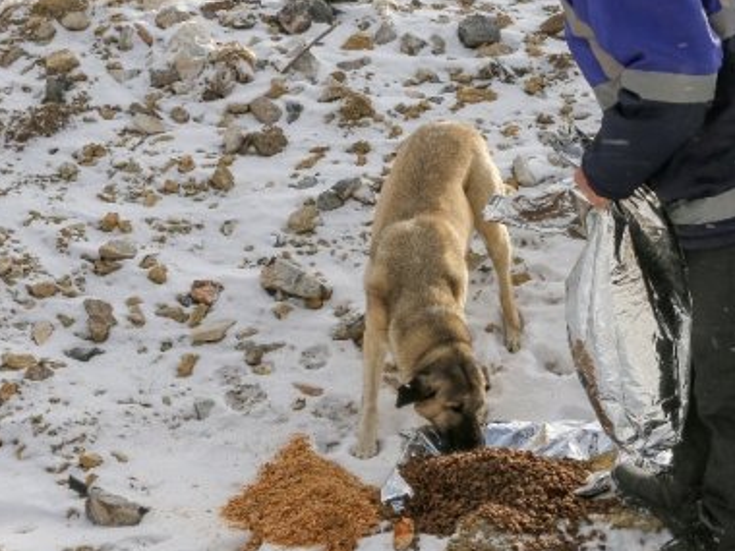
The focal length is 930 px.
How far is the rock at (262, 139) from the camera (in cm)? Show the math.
Edges: (243, 150), (287, 135)
Physical size ≈ 33.7 cm
Size in the image = √((287 - 243)² + (150 - 135)²) = 46 px
Distance = focal length × physical size / size in the image = 930 × 33.7 / 46 = 681.3 cm
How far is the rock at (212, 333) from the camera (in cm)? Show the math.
Edges: (189, 336), (233, 325)
Physical size ≈ 25.1 cm
Size in the image = √((233 - 189)² + (336 - 325)²) = 45 px
Distance = focal length × physical size / size in the image = 930 × 25.1 / 45 = 518.7 cm
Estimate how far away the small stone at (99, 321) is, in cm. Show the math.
Edges: (99, 299), (99, 343)
Physical size ≈ 24.9 cm
Size in the image = 343 - 299 = 44 px
Distance = focal length × physical size / size in the image = 930 × 24.9 / 44 = 526.3 cm
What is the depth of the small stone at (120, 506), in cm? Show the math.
Edges: (84, 499), (142, 520)
Physical size ≈ 26.9 cm
Size in the image = √((142 - 84)² + (520 - 499)²) = 62 px
Distance = focal length × physical size / size in the image = 930 × 26.9 / 62 = 403.5 cm
